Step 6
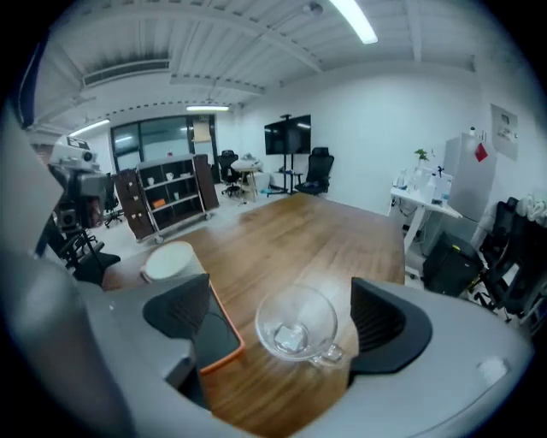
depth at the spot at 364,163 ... 1.8 m
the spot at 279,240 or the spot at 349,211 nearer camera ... The spot at 279,240
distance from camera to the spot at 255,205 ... 2.7 m
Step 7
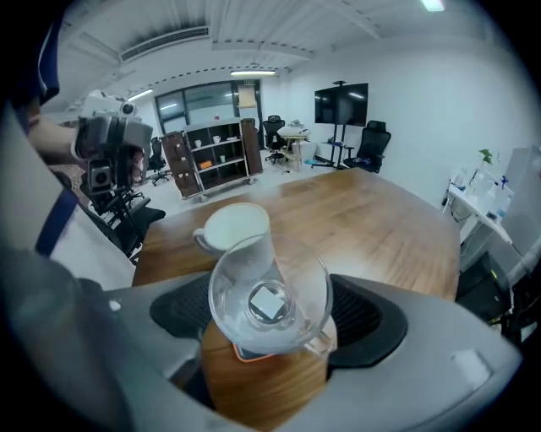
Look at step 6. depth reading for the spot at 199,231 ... 0.5 m
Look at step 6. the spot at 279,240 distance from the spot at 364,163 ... 2.2 m
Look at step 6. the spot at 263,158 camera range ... 3.5 m
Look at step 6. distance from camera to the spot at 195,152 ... 3.6 m
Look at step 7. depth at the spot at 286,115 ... 3.3 m
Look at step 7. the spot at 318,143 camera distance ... 2.8 m
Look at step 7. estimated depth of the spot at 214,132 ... 1.5 m
